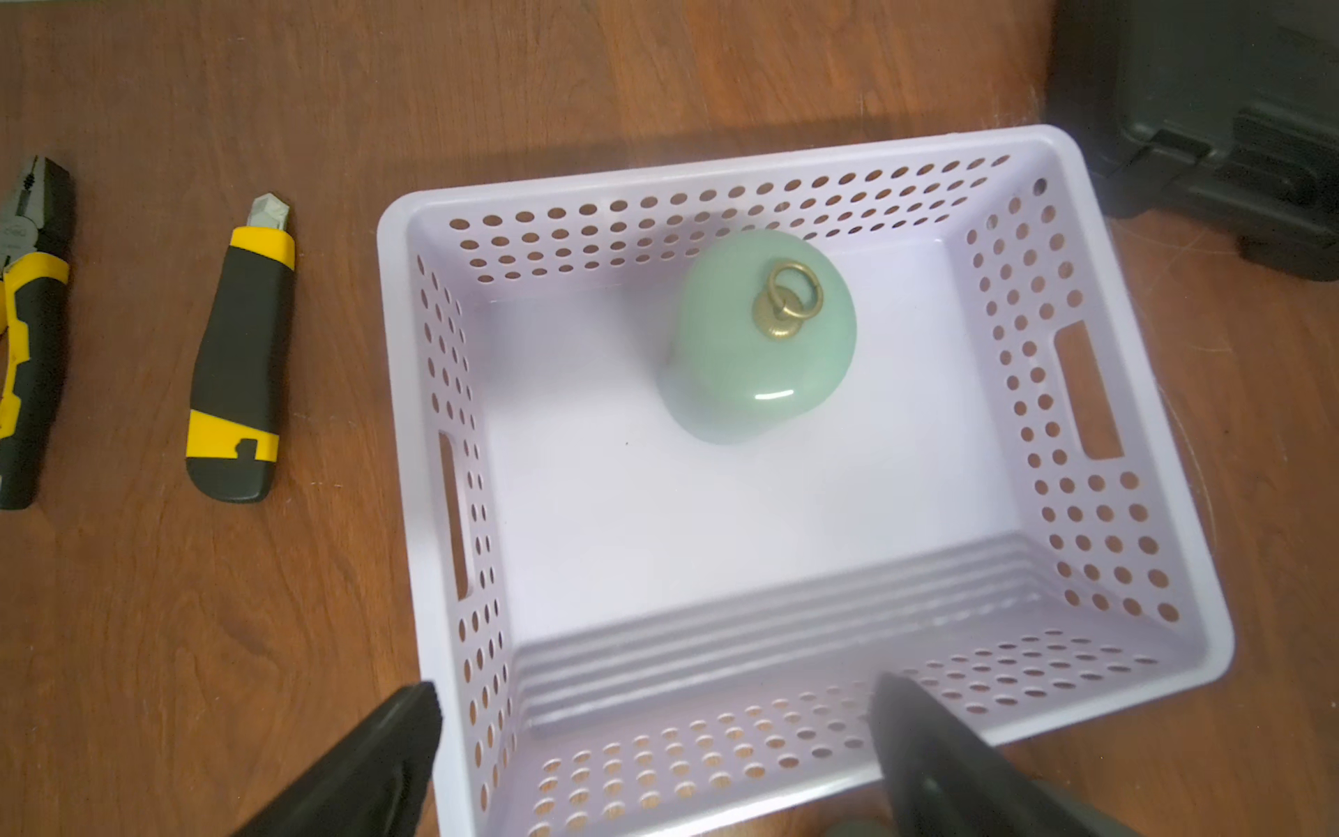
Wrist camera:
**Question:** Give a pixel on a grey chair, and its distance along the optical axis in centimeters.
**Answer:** not in view

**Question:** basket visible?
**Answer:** yes

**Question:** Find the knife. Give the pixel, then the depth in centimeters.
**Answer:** (239, 347), 25 cm

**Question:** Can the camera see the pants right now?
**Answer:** no

